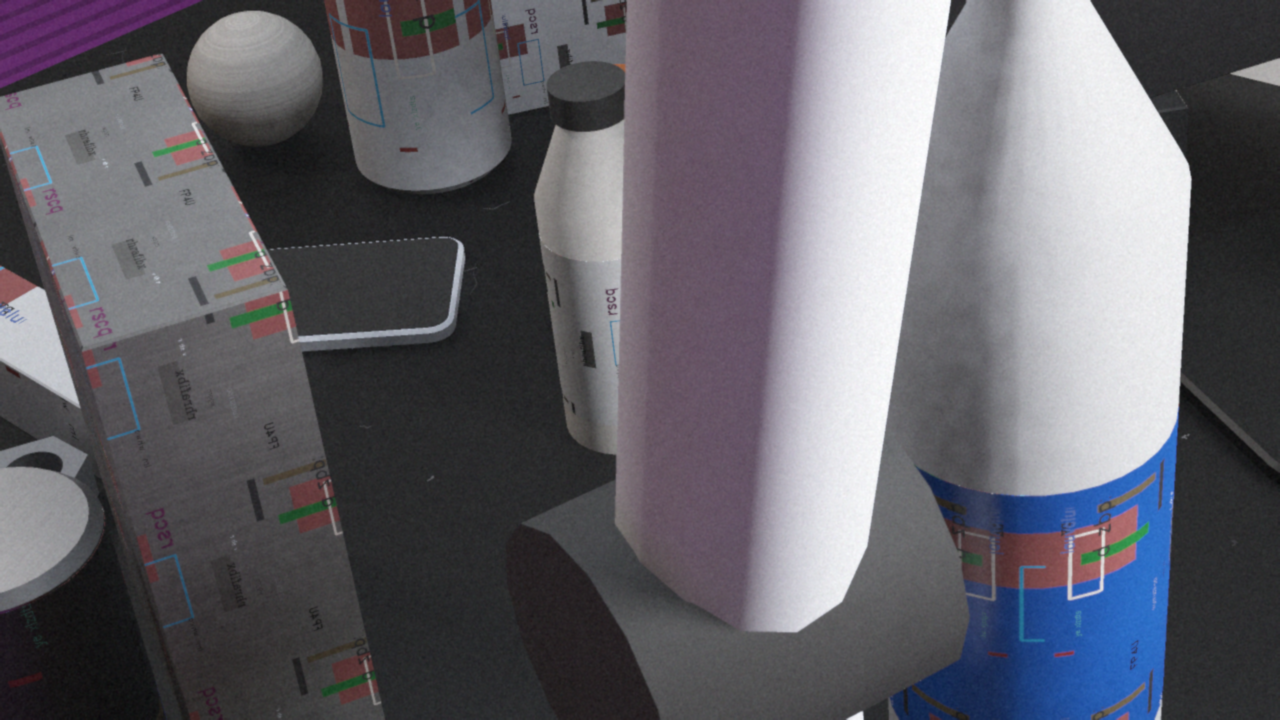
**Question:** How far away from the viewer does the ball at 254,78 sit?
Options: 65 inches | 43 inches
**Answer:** 43 inches

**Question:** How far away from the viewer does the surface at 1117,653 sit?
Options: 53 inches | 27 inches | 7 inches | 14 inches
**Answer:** 27 inches

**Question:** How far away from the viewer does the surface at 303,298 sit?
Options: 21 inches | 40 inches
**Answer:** 40 inches

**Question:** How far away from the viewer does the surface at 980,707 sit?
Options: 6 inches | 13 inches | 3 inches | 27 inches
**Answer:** 27 inches

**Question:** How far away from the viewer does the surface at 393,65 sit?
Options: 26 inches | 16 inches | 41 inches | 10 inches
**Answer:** 41 inches

